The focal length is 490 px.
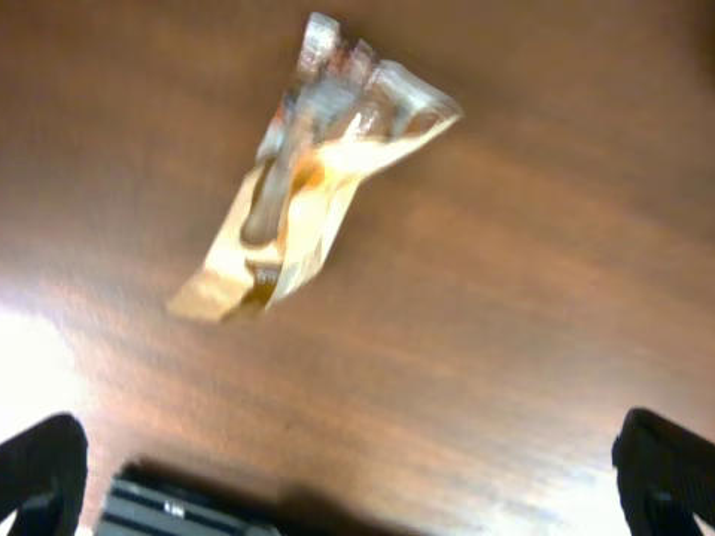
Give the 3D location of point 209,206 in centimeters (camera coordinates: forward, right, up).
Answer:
(35.6, -10.8, 4.5)

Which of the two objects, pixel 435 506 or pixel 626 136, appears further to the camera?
pixel 435 506

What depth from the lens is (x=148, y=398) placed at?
368 mm

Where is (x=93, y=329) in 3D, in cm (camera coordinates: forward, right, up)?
(36.3, -19.6, -4.6)

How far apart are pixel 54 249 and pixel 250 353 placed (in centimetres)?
16.1

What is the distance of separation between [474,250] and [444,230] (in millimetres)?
28

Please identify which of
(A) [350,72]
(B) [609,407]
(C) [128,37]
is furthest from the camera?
(B) [609,407]

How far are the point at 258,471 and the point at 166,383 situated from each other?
97mm

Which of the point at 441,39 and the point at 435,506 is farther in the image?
the point at 435,506

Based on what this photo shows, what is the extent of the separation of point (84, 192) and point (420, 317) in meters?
0.26

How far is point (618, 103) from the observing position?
35.1 centimetres

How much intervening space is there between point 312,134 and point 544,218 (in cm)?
18.3

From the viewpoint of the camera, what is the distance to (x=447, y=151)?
0.35 m

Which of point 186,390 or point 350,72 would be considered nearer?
point 350,72

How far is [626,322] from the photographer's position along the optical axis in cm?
36.5

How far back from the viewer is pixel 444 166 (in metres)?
0.35

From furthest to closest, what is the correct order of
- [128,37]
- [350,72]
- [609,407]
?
[609,407] > [128,37] > [350,72]

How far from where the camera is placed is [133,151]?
353mm

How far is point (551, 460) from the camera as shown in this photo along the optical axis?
14.77 inches

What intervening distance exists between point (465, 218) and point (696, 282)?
0.19m

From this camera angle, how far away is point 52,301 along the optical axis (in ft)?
1.19

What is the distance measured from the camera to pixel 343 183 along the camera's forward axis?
12.72 inches

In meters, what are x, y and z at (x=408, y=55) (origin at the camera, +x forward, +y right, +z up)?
(0.348, 0.037, 0.153)
